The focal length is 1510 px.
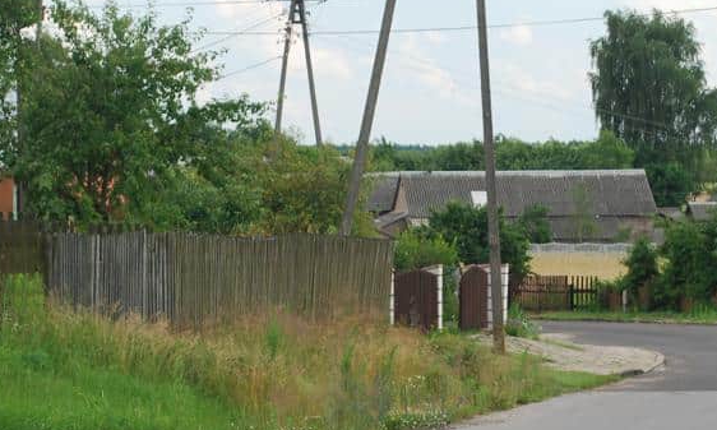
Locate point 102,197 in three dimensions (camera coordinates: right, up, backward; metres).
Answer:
(-4.28, 0.30, -25.46)

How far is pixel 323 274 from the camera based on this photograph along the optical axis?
76.7 feet

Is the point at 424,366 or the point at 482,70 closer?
the point at 424,366

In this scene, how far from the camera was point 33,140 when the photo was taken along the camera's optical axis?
2440 cm

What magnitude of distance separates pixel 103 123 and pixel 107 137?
18.9 inches

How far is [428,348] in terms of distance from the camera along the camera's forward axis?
73.9ft

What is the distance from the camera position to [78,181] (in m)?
25.0

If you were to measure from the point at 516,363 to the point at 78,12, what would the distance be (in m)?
9.12

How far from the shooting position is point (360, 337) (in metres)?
21.1

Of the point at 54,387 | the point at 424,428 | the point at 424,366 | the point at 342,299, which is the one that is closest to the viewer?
the point at 54,387

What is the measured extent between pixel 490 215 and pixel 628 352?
6921 millimetres

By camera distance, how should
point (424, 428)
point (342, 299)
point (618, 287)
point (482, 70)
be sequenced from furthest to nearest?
point (618, 287)
point (482, 70)
point (342, 299)
point (424, 428)

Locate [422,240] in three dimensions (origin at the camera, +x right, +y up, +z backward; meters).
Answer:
(1.69, -0.67, -39.59)

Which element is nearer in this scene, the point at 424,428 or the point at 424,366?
the point at 424,428

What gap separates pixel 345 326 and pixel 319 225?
1329cm

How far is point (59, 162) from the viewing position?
24.3m

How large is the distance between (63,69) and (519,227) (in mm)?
37020

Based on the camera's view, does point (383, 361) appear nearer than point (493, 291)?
Yes

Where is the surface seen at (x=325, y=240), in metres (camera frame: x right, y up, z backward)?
(-0.50, -0.40, -23.39)

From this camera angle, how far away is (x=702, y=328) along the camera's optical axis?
46.9 meters

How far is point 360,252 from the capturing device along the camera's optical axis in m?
25.3

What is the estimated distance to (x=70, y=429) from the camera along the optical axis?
13.3 meters

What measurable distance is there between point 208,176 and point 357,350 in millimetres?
7514
